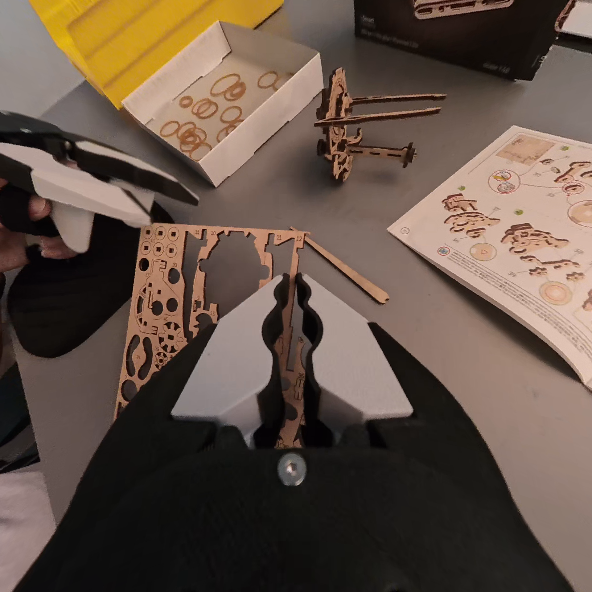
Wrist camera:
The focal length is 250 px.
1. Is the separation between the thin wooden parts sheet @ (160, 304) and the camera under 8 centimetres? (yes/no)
No.
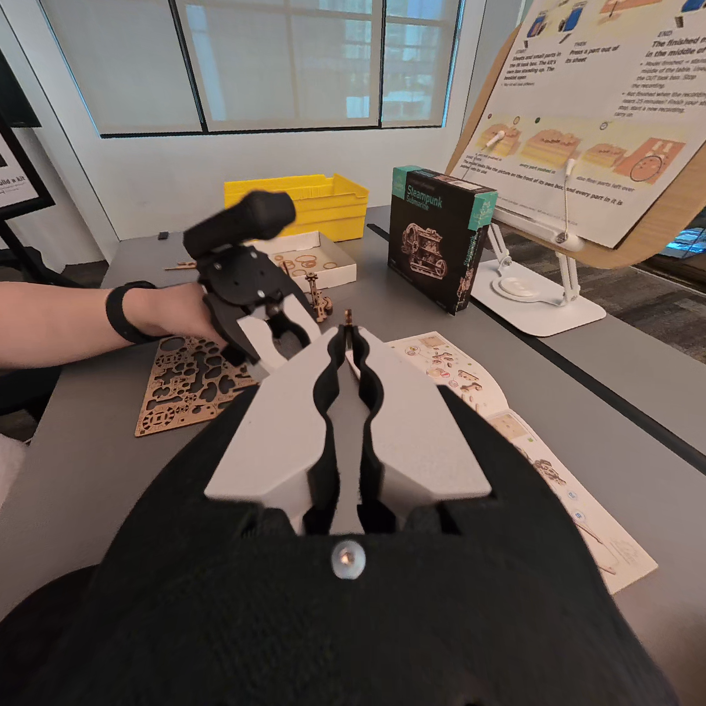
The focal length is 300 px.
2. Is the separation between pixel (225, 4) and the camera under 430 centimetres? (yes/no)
Yes.
